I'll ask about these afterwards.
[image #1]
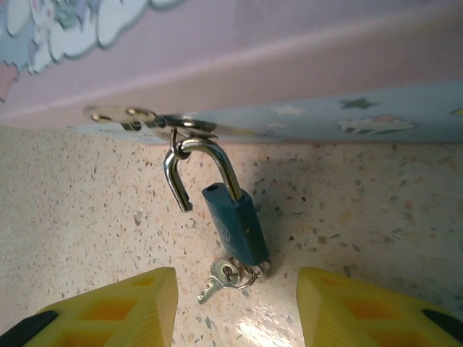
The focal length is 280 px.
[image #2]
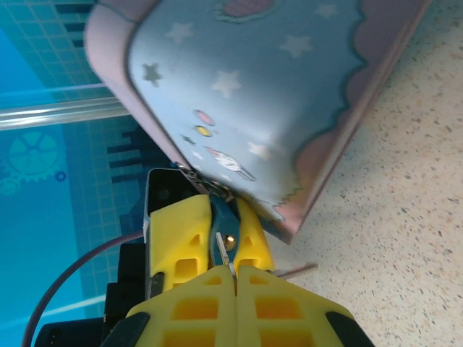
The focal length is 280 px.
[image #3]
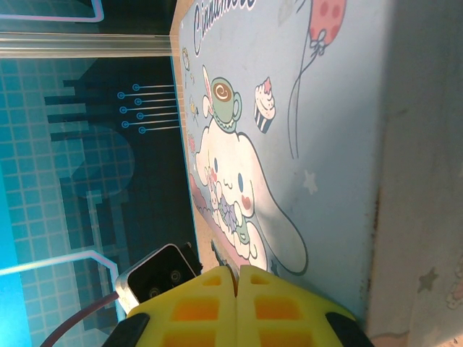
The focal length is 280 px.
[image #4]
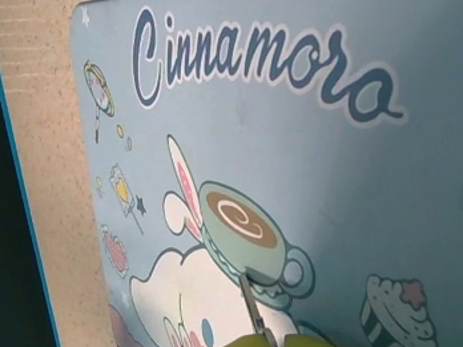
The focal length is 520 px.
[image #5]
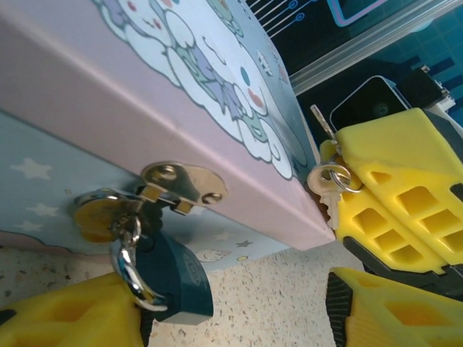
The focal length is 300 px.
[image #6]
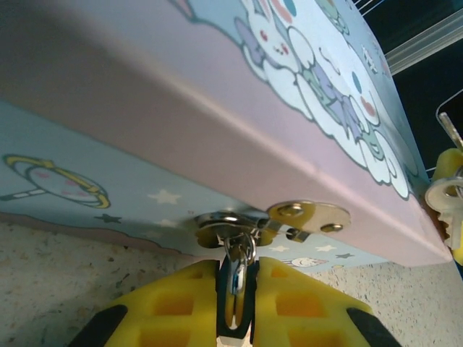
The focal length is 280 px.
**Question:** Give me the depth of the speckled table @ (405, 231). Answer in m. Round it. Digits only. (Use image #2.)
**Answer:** 0.21

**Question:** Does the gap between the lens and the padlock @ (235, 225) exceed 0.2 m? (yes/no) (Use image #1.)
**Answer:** No.

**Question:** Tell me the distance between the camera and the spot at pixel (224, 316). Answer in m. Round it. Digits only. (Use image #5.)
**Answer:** 0.16

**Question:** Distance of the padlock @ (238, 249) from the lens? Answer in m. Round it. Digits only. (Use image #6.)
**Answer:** 0.07

